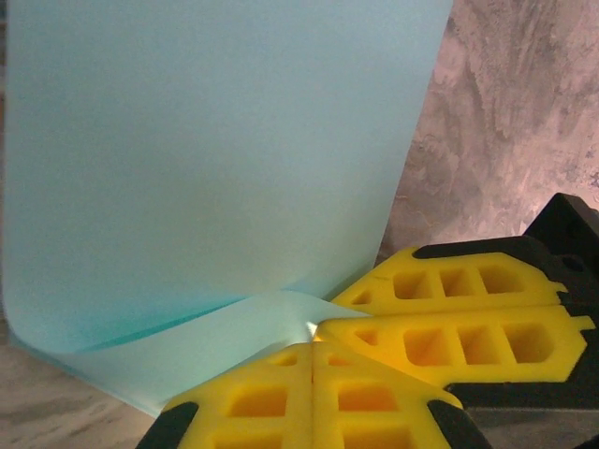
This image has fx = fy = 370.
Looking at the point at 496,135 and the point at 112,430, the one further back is the point at 496,135.
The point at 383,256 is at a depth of 0.130 meters.
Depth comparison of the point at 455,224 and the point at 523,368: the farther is the point at 455,224.
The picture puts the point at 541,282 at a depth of 0.098 meters.
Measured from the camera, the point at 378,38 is 0.092 meters away.
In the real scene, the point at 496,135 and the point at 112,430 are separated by 0.191 meters, point to point.
